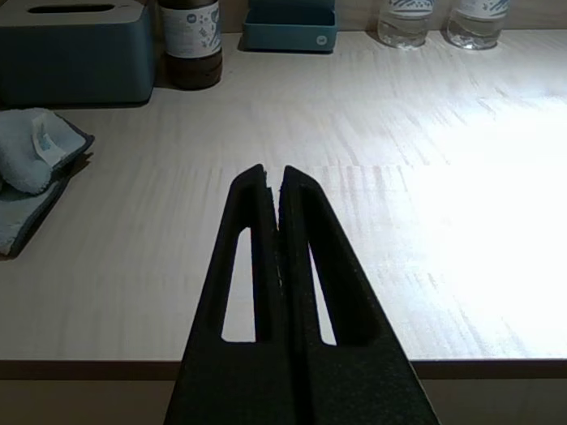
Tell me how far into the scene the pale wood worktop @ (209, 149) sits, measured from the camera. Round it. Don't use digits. nineteen inches
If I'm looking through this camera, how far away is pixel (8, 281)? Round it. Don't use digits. fourteen inches
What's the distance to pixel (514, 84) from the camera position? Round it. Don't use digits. twenty-four inches
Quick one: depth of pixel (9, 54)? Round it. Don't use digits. nineteen inches
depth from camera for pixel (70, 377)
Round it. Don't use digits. twelve inches
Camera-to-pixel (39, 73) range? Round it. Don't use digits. twenty inches
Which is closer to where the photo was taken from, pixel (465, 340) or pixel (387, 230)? pixel (465, 340)
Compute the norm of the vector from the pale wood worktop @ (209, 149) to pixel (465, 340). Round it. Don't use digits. eleven inches
